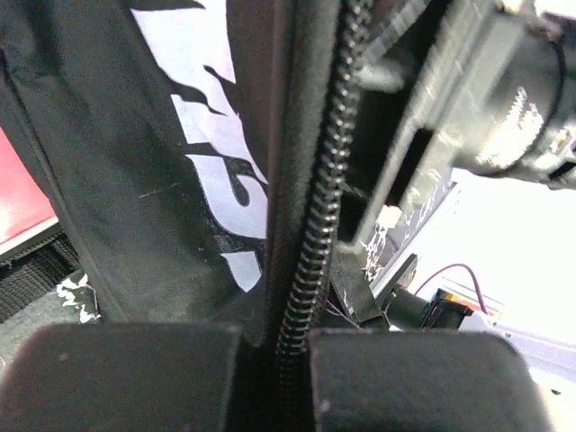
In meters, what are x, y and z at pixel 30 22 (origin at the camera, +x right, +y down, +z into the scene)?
(-0.097, -0.074, 0.130)

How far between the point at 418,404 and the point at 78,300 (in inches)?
7.84

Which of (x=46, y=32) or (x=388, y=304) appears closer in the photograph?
(x=46, y=32)

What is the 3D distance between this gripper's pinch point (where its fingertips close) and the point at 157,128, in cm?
10.7

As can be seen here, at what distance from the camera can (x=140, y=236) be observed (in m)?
0.22

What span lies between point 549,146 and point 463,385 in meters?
0.13

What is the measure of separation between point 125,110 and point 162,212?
0.07m

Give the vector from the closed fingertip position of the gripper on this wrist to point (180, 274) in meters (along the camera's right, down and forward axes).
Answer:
(-0.074, 0.019, 0.094)

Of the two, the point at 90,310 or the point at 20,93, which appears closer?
the point at 20,93

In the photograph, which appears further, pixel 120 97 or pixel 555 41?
pixel 120 97

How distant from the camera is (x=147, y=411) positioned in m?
0.03

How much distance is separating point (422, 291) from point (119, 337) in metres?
0.85

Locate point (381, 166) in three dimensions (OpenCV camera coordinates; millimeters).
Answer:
(29, -16, 110)

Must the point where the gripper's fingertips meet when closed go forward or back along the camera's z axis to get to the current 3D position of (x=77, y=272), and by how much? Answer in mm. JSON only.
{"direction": "forward", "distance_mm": 29}

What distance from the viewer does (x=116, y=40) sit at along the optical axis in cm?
15.6

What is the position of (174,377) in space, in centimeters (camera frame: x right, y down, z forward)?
(-1.0, 1.4, 3.1)

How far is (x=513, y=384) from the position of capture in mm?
31

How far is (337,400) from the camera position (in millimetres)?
30

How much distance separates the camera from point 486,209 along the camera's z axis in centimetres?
73.7

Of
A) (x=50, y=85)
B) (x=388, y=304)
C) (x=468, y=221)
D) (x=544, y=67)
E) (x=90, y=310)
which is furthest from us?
(x=468, y=221)

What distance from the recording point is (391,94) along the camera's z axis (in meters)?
0.10

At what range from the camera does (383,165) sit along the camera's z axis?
10.9cm

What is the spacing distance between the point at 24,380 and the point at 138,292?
0.21m

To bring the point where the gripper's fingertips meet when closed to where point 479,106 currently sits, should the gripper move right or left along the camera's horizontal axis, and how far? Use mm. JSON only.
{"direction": "right", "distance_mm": 60}

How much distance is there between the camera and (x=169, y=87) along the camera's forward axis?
18.5 cm

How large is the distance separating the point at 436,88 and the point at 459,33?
0.045 ft

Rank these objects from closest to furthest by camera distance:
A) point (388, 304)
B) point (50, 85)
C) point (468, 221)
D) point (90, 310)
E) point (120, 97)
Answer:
point (50, 85)
point (120, 97)
point (90, 310)
point (388, 304)
point (468, 221)
